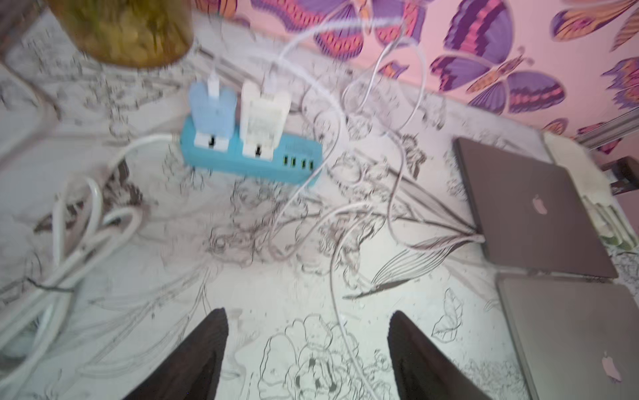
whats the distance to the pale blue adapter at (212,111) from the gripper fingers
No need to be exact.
Estimated at 20 cm.
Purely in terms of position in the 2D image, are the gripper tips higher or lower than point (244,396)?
The gripper tips are higher in the 2D image.
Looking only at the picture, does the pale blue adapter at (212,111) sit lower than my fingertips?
No.
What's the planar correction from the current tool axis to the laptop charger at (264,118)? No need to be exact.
You'd move 4 cm left and 5 cm up.
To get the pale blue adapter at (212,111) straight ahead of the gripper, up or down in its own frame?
It's up.
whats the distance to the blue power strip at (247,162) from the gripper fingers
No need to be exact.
Estimated at 19 cm.
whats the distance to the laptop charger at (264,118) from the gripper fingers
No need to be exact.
Estimated at 18 cm.
